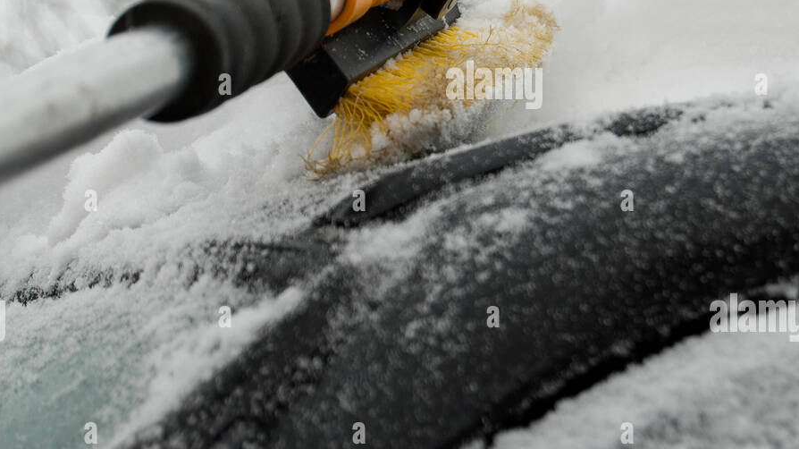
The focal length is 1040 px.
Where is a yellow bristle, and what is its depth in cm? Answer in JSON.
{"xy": [427, 87], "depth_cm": 77.0}
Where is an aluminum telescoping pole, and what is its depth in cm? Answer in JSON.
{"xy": [76, 98], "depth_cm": 46.3}
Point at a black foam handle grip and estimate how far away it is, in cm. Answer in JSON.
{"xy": [238, 26], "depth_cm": 55.4}
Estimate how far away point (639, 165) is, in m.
0.584
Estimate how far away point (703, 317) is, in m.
0.527
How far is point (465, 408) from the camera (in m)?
0.502
